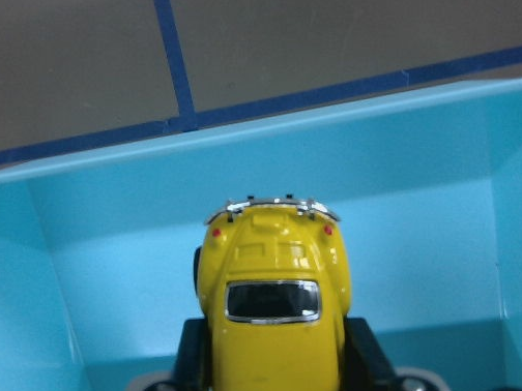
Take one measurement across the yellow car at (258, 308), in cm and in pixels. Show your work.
True size ≈ 4.5 cm
Endpoints: (202, 308), (348, 308)
Apparent size = 348 - 202 = 146 px
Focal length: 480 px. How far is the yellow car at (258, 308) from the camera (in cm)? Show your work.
Depth = focal length · true size / apparent size = 480 · 4.5 / 146 = 14.8 cm
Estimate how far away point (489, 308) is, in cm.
31.3
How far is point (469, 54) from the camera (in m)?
0.28
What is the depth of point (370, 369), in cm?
12.5
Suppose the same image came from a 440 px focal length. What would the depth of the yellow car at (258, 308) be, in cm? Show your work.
Depth = focal length · true size / apparent size = 440 · 4.5 / 146 = 13.6 cm
